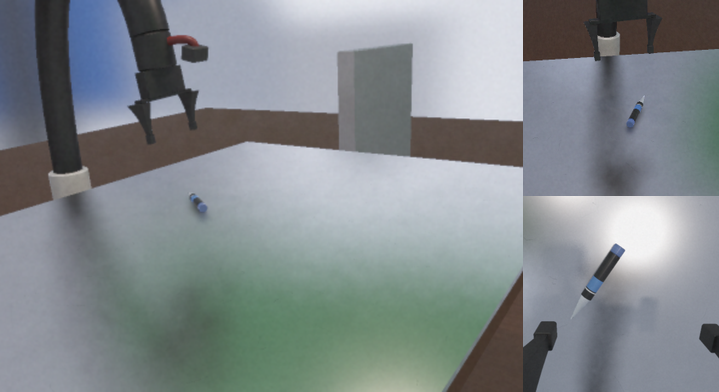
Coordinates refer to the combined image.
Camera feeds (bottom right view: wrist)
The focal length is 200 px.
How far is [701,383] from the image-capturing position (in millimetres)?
305

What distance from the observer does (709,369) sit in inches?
11.82

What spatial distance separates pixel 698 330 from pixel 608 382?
0.480 ft

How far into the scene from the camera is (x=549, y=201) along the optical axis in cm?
23.6

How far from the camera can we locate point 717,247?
0.854ft

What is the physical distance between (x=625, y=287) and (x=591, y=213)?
10.0cm

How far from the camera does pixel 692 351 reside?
0.959ft

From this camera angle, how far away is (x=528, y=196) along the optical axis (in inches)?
9.16

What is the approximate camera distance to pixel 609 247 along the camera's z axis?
0.252 meters

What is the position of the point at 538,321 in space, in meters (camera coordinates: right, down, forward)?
(-0.114, 0.038, 0.270)

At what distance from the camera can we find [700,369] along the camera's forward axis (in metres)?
0.300

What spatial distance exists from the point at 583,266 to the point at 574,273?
15 mm

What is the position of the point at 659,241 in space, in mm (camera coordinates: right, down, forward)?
(47, -64, 254)

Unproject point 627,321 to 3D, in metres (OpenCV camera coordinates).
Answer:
(0.009, 0.036, 0.277)

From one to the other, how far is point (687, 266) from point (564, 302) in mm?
164

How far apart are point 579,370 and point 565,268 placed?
14.8 centimetres

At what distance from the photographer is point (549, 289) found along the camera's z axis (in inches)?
10.24
